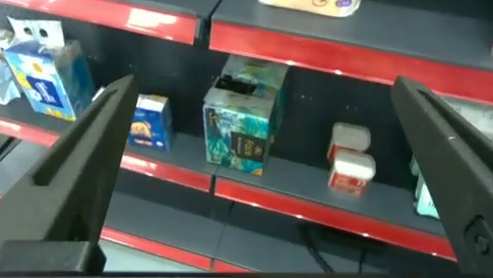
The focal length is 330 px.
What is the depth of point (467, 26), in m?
0.499
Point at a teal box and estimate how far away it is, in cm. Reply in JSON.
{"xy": [49, 68], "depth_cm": 70.0}
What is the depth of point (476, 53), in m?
0.450
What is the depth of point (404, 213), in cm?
70.7
